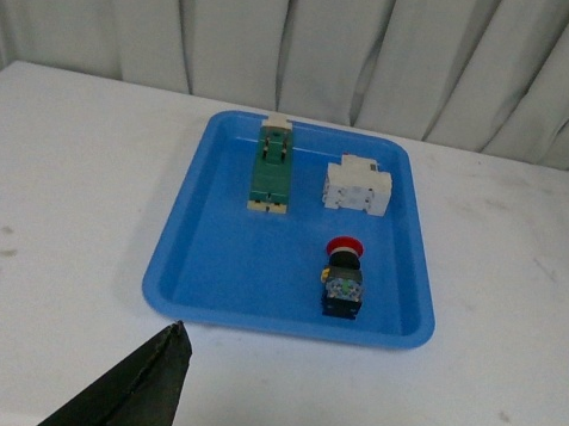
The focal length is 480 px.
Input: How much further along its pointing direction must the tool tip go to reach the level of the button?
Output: 28.7 cm.
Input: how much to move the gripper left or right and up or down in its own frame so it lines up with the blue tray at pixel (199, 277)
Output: Left by 13.3 cm, down by 19.7 cm.
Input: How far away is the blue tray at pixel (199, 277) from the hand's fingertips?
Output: 37.6 cm.
